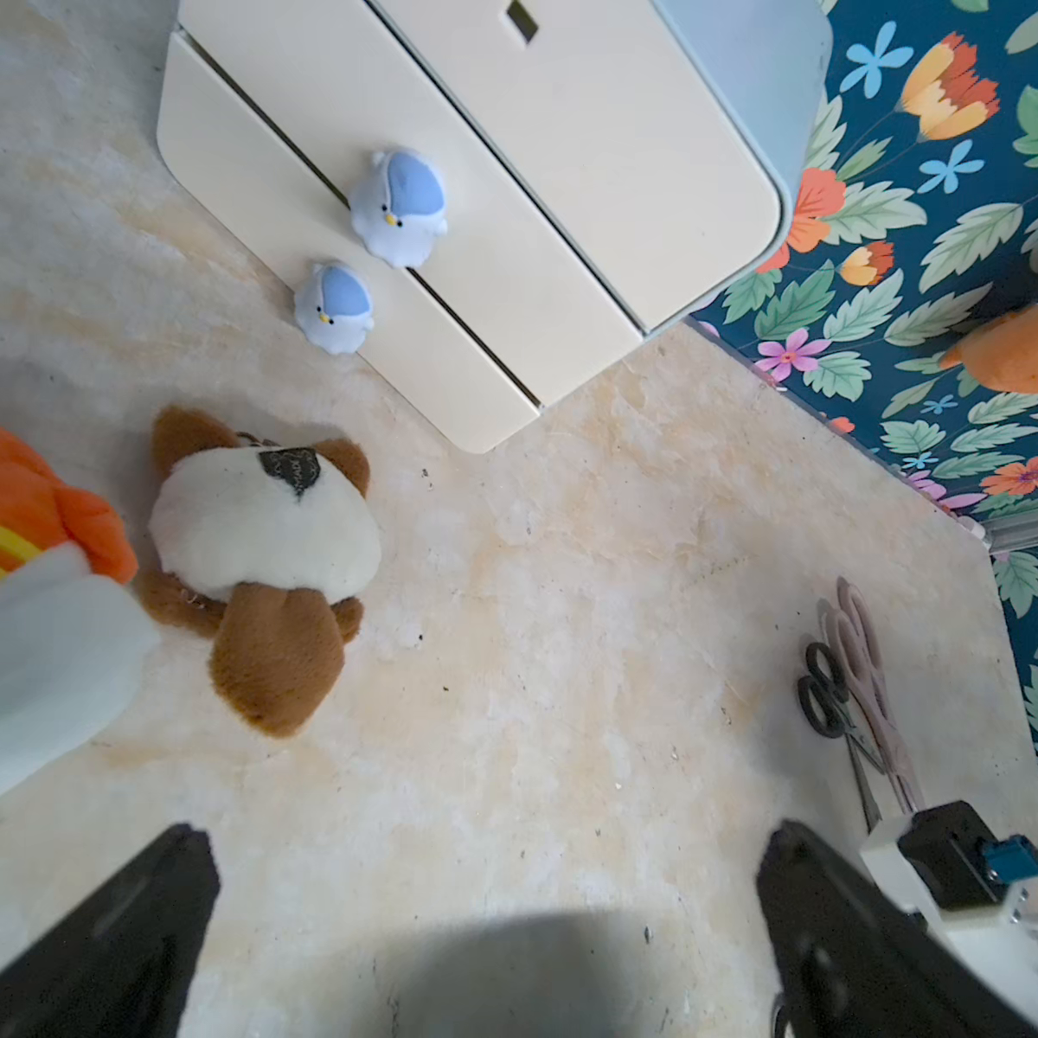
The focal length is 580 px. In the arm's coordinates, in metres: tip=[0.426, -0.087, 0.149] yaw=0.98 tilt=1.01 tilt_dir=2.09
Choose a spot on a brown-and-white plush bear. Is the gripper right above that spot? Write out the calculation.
Brown-and-white plush bear: pixel (261, 524)
Going straight down, the gripper lands at: (271, 815)
Gap right in the picture ≈ -0.025 m
Gap up in the picture ≈ 0.079 m
Picture right, in the arm's axes = (cos(yaw), sin(yaw)) = (cos(0.98), sin(0.98)) = (0.557, 0.830)
Picture up, in the arm's axes = (-sin(yaw), cos(yaw)) = (-0.830, 0.557)
Move = gap right × picture right + gap up × picture up = -0.025 × (0.557, 0.830) + 0.079 × (-0.830, 0.557) = (-0.079, 0.023) m
Goal = tip + move = (0.426, -0.087) + (-0.079, 0.023) = (0.347, -0.064) m
Length of the move = √((-0.079)² + 0.023²) = 0.082 m
Lined up (within 0.02 m)? 0.082 ≥ 0.02, so no
